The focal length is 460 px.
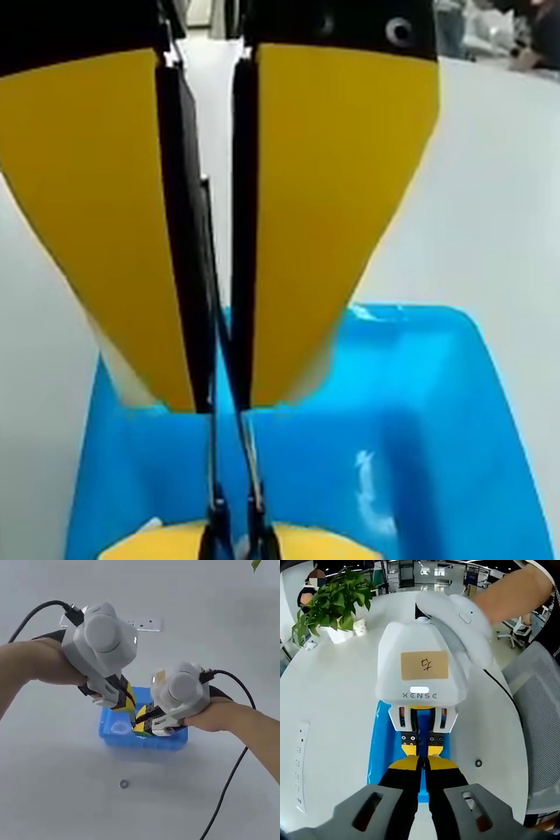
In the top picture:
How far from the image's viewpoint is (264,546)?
0.091m

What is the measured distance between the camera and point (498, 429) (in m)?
0.120

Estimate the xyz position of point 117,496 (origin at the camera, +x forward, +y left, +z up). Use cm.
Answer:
(11.8, 4.8, -6.4)

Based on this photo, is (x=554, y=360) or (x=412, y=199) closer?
(x=554, y=360)

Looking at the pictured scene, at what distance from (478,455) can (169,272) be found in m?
0.119

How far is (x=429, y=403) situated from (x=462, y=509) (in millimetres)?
43

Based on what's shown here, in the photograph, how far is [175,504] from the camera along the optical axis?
0.140 metres

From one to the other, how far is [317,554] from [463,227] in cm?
24.8

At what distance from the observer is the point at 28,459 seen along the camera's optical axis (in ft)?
0.485

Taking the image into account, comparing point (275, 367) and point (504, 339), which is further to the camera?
point (504, 339)

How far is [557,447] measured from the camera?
16.6cm

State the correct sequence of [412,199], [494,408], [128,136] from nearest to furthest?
1. [128,136]
2. [494,408]
3. [412,199]

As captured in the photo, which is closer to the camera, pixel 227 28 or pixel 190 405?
pixel 190 405

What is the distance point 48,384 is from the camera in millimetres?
175

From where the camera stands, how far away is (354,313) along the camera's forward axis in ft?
0.479

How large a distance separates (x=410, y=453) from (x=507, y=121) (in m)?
0.452

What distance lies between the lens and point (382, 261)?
0.250 m

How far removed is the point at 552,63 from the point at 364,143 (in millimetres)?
2126

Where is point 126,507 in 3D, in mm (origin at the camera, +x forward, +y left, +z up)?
(121, 47, -69)

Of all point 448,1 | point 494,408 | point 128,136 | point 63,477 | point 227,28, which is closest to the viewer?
point 128,136

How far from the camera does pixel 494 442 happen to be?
120 mm

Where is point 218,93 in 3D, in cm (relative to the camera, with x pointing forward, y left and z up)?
(44.4, 6.1, 19.5)

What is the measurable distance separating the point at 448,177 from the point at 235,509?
0.289 m
